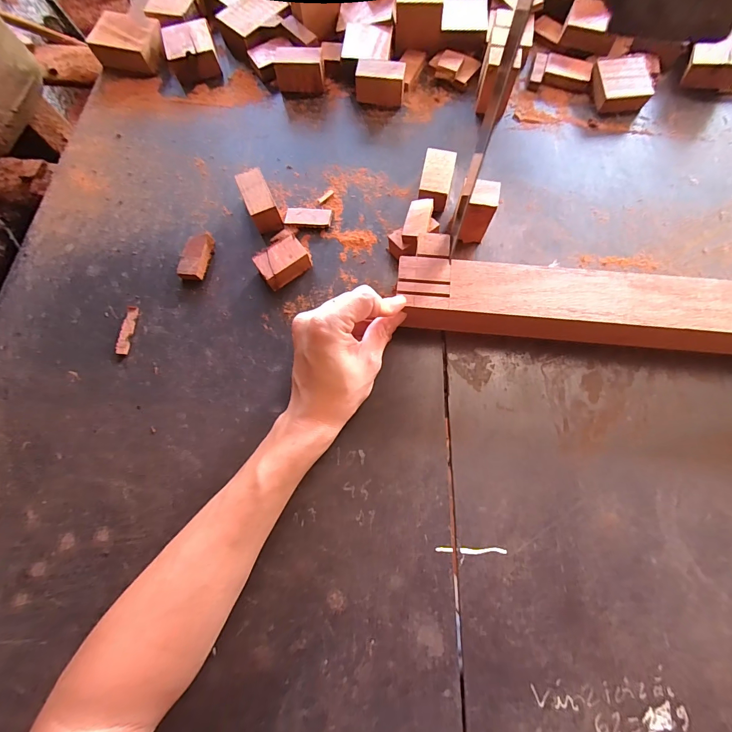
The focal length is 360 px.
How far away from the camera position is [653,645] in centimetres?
27.7

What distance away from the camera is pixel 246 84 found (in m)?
0.458

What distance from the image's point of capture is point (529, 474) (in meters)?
0.317

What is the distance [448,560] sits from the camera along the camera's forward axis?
11.90 inches

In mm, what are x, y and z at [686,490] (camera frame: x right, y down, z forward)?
(277, 108, 305)

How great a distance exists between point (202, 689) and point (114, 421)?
0.764 ft

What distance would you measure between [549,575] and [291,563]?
0.701 feet

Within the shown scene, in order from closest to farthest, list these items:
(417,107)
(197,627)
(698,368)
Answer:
(197,627)
(698,368)
(417,107)

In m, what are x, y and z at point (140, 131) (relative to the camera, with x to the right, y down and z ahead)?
(-0.273, -0.284, 0.450)

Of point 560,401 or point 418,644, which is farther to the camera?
point 560,401

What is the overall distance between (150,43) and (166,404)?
447 mm

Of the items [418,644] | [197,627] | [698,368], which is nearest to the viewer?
[197,627]

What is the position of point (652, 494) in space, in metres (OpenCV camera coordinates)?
(0.248, 0.111, 0.306)

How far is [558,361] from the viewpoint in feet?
1.123

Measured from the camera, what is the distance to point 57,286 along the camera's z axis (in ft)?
1.287

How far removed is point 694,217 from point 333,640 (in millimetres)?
539

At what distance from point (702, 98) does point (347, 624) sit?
2.208 ft

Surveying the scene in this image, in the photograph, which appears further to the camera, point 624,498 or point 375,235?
point 375,235

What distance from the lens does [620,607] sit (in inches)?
11.24

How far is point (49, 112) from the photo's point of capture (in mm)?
652

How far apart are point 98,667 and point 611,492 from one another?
39.5 cm

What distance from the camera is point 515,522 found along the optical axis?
1.009 feet

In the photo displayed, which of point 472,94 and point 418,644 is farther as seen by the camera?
point 472,94
